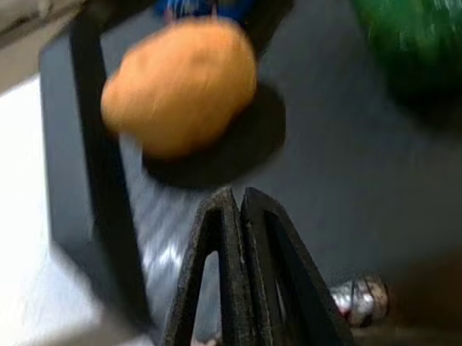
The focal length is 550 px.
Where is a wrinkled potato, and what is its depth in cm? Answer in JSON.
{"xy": [180, 86], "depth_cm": 28.7}
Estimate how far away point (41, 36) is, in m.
0.445
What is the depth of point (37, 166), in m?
0.355
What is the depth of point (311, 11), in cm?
35.5
